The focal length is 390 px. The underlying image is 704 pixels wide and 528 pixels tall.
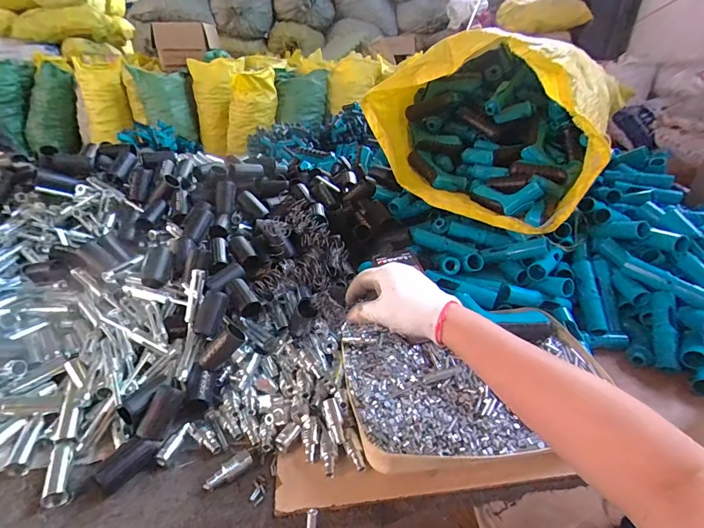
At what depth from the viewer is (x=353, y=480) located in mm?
439

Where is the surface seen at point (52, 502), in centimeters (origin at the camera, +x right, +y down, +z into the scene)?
(-32.7, 26.1, 42.2)

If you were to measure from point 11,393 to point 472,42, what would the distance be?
2.862 feet

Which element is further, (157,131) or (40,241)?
(157,131)

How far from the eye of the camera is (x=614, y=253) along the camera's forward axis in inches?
27.27

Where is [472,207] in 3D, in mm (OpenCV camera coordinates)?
(233, -109, 745)

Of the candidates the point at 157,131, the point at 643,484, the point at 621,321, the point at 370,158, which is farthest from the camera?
the point at 157,131

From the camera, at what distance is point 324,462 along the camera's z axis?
1.472ft

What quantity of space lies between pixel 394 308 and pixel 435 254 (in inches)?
13.21

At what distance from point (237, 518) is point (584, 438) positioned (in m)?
0.354

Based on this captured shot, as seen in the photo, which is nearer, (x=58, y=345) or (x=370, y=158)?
(x=58, y=345)

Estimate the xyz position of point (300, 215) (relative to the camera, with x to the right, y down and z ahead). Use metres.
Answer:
(-0.092, -0.086, 0.693)

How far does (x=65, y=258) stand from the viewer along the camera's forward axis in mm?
671

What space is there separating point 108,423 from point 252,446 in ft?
0.621

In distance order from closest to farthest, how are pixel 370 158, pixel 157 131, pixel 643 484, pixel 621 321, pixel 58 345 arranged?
pixel 643 484
pixel 58 345
pixel 621 321
pixel 370 158
pixel 157 131

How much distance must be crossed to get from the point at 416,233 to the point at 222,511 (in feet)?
1.746

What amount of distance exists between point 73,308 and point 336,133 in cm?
227.1

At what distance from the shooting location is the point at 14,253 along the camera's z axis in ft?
2.351

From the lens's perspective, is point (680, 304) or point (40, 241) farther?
point (40, 241)

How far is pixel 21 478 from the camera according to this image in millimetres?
454

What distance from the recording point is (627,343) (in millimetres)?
635

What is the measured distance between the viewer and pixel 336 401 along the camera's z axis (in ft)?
1.617

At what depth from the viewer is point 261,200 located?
2.470 ft
